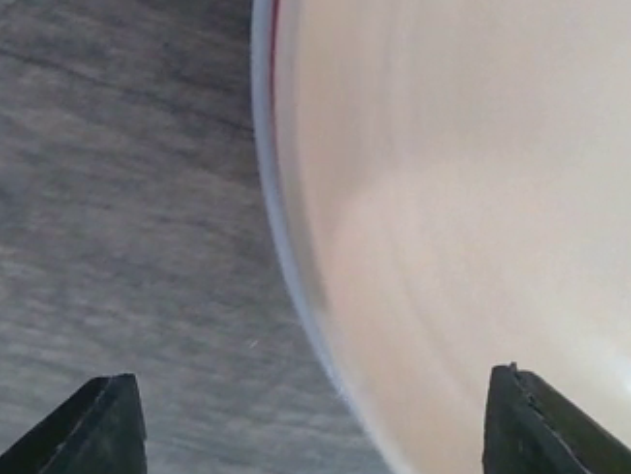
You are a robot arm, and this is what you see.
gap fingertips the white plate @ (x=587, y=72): 7.4cm.
